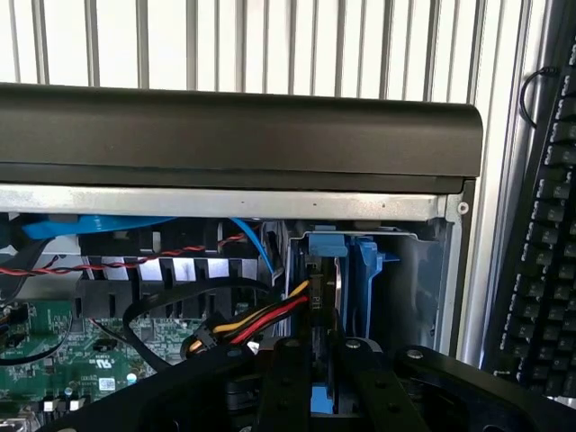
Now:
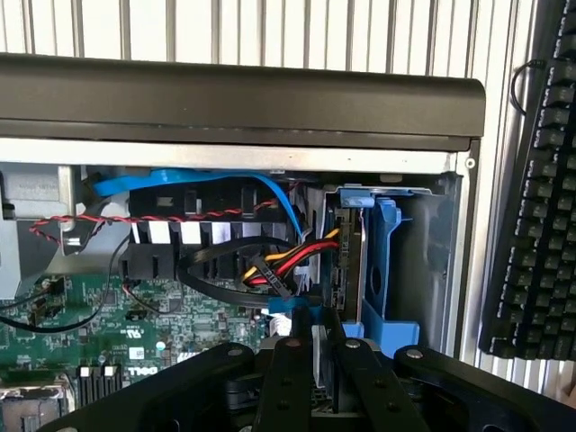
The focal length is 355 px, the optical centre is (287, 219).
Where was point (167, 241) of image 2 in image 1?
[125, 278]
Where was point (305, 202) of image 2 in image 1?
[279, 236]
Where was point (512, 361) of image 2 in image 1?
hidden
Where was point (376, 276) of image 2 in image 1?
[358, 322]
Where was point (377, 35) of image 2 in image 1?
[371, 40]
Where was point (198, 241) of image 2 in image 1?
[159, 278]
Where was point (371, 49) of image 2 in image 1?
[363, 55]
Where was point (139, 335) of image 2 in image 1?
[109, 365]
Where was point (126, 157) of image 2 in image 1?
[46, 202]
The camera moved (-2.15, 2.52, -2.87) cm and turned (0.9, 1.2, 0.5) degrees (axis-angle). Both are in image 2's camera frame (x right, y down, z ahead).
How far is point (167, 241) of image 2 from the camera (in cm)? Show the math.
Same point in image 1: (125, 278)
Lens distortion: small
Without the rotation = (125, 278) rotated by (-0.9, -1.2, -0.5) degrees = (116, 286)
Shift in x = 116 - 167 = -51 px
Pixels from centre = 116 - 287 = -171 px
Depth = (focal length · move right - pixels from centre · move ahead) / shift = (355 · (-2.15) - (-171) · (-2.87)) / (-51) = (-763.25 - 490.77) / (-51) = -1254.02 / (-51) = 24.6 cm
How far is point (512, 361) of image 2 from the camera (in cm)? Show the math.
Same point in image 1: hidden, so can't triangulate
Depth ≈ 39.3 cm
